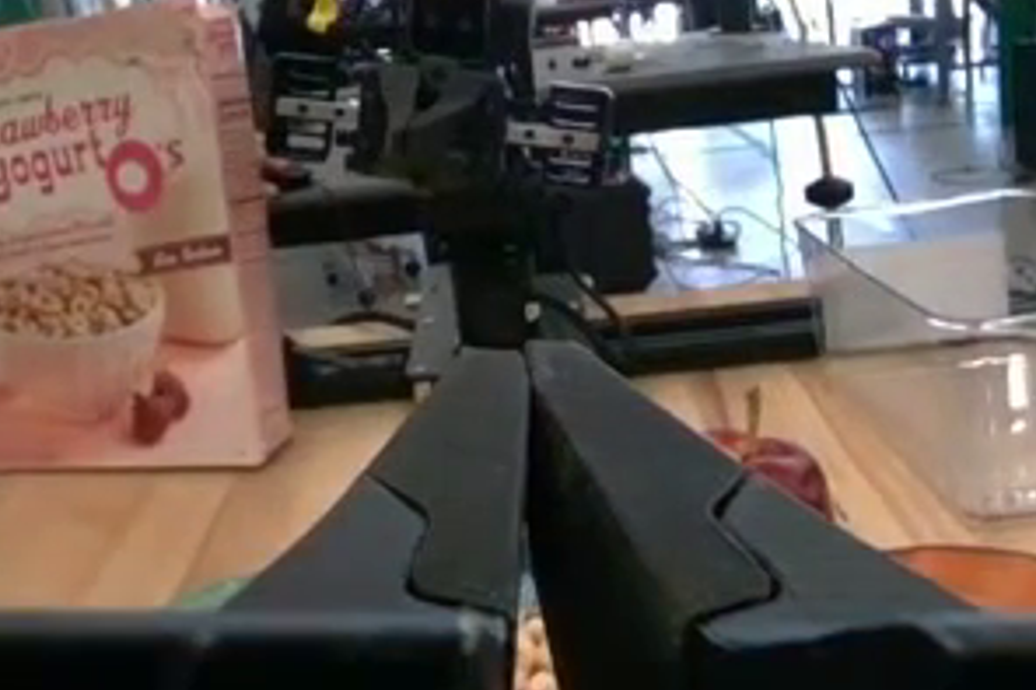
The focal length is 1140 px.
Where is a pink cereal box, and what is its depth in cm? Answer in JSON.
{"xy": [89, 113], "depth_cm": 66.8}
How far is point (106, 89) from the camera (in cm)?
66.4
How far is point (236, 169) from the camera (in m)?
0.667
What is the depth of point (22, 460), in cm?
70.6
